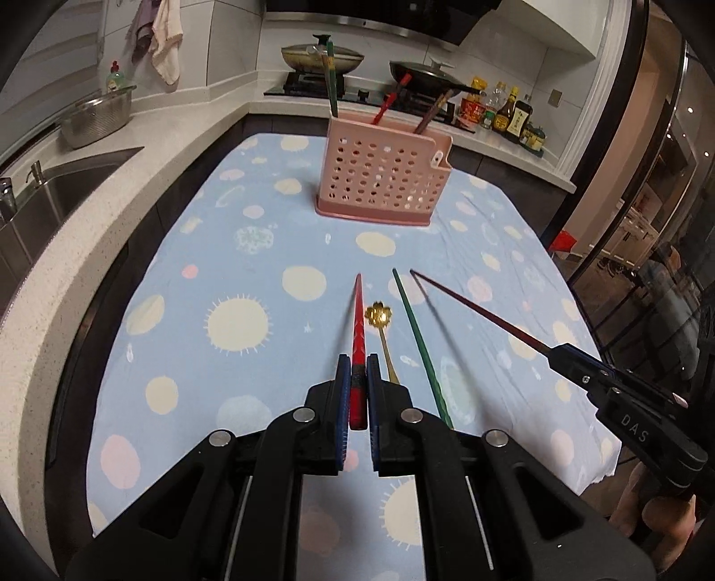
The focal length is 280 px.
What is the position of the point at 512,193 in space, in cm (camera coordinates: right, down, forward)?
(61.5, -38.5, 92.7)

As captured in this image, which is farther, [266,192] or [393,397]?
[266,192]

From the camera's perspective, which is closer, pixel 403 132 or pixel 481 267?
pixel 403 132

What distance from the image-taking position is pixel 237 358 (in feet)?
0.732

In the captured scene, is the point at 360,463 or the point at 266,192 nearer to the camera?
the point at 360,463

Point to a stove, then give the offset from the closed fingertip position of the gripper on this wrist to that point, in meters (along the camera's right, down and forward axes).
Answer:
(362,96), offset (0.014, -0.693, 0.636)

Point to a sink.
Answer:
[54,192]

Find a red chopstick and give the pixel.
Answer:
(359, 313)

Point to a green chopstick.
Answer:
[418, 340]

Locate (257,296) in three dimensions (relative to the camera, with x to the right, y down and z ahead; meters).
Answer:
(-0.104, 0.006, 0.271)

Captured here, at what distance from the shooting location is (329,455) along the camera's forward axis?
0.062 metres

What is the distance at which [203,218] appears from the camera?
327 millimetres

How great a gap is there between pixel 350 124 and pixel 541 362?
0.381 meters

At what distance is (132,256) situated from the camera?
0.886 feet

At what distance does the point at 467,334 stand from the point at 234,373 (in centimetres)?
24.8

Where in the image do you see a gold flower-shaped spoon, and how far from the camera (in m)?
[380, 322], 0.275 m

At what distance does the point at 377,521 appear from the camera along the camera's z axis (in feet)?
0.507

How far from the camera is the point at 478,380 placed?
0.258 meters

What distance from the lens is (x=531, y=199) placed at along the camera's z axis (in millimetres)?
942

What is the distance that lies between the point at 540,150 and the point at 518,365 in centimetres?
126.1

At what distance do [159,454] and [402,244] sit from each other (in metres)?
0.373

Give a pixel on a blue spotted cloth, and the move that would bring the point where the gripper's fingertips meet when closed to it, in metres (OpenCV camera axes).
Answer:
(250, 250), offset (-0.127, -0.081, 0.176)

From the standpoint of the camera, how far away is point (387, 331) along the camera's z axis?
27.8 cm
